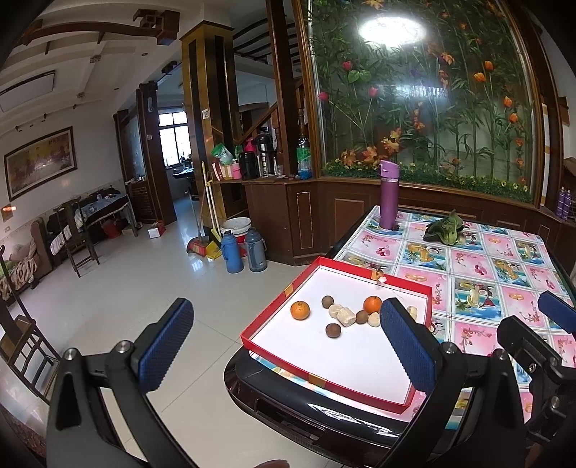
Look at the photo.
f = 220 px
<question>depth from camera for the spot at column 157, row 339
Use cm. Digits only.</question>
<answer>6.9</answer>
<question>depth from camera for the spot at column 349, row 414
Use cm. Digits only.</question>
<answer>19.6</answer>
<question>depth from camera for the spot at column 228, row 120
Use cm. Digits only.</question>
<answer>192.7</answer>
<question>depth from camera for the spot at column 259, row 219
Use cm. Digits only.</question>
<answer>183.9</answer>
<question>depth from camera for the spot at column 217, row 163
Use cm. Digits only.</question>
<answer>188.1</answer>
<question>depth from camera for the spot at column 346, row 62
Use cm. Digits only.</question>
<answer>111.9</answer>
